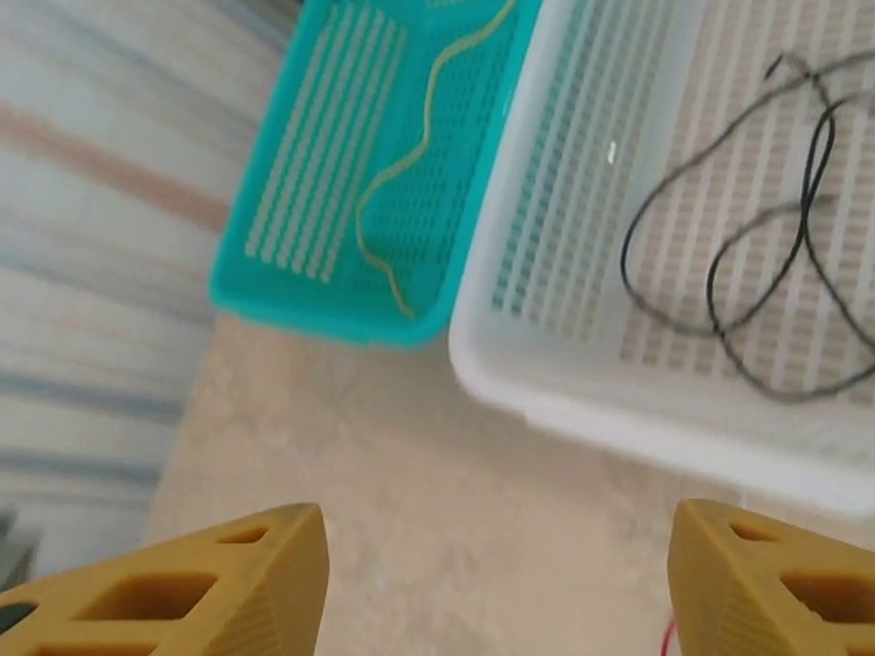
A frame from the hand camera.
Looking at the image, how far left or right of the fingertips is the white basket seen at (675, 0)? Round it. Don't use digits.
right: eleven centimetres
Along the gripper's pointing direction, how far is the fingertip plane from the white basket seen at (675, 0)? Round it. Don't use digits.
forty-one centimetres
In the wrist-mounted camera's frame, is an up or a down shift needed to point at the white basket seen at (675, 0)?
up
